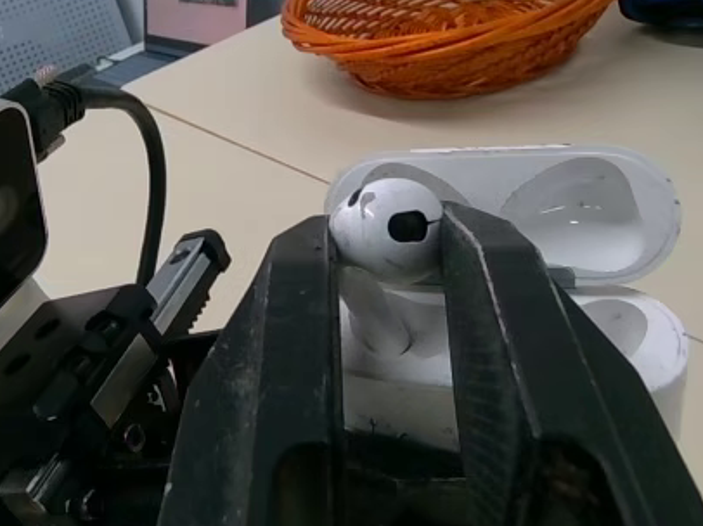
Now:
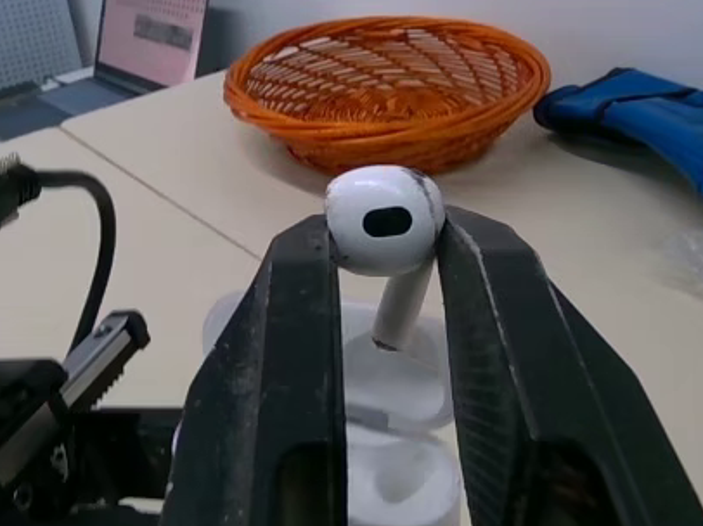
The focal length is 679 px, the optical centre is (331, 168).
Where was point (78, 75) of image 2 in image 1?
[129, 51]
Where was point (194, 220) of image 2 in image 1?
[269, 160]
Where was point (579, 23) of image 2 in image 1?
out of view
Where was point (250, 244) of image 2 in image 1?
[323, 175]
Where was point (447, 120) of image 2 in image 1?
[529, 17]
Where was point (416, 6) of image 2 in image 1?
out of view
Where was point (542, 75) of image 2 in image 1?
out of view
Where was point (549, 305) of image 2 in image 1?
on the gripper
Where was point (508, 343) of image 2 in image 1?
on the gripper
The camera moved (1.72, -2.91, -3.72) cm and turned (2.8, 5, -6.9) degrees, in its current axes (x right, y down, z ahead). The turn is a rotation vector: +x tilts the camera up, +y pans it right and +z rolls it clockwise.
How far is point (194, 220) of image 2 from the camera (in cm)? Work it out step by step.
Same point in image 1: (269, 160)
Lens distortion: small
Corrected for the turn = (269, 160) rotated by (-2.8, -5, 6.9) degrees = (208, 182)
Parallax in y = 182 - 220 = -38 px
Pixels from centre = 182 - 168 = 14 px
Depth = (focal length · move down - pixels from centre · move ahead) / parallax = (679 · (-2.91) - 14 · (-3.72)) / (-38) = (-1975.89 - (-52.08)) / (-38) = -1923.81 / (-38) = 50.6 cm
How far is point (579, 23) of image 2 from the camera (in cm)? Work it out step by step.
Same point in image 1: out of view, so can't triangulate
Depth by eye ≈ 63.1 cm
